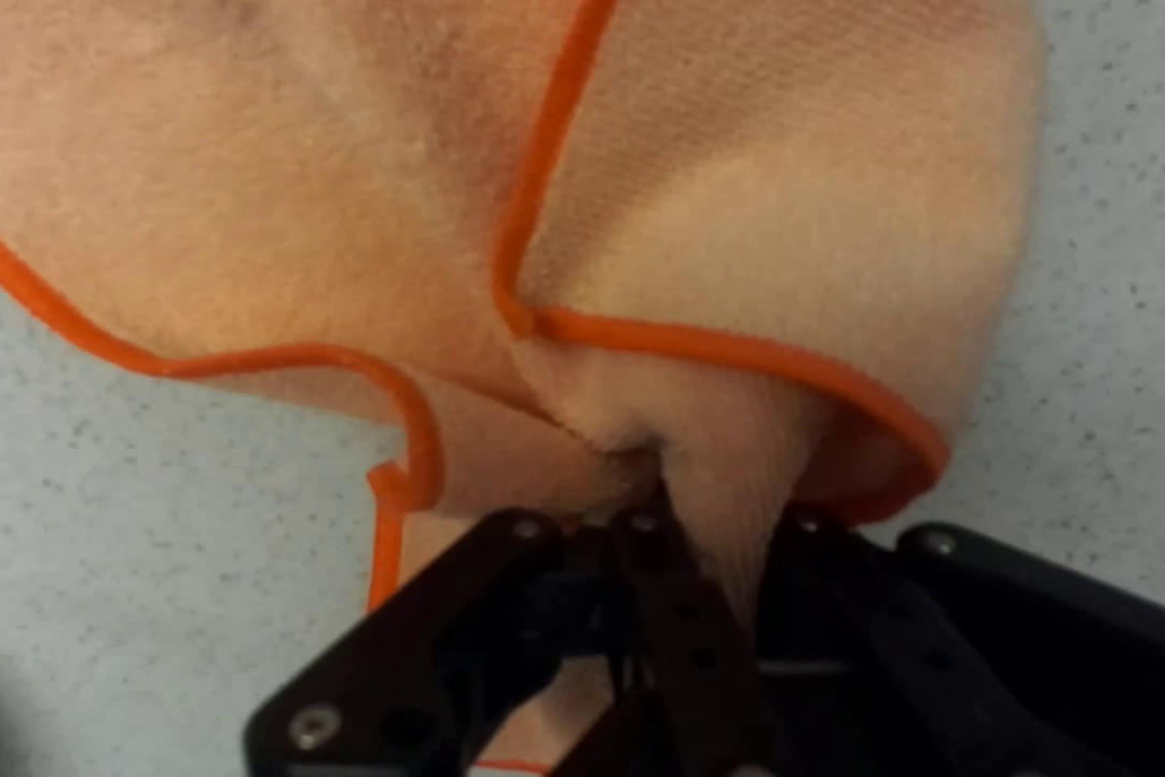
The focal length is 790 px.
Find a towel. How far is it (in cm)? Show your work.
Pixel: (284, 239)
Endpoints: (32, 312), (997, 312)
Size in the image = 997 - 32 = 965 px
Actual size: about 17.9 cm
Depth = focal length * actual size / size in the image = 790 * 17.9 / 965 = 14.7 cm
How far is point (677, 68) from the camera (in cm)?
12.6
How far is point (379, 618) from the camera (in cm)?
10.4
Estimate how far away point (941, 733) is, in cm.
7.5
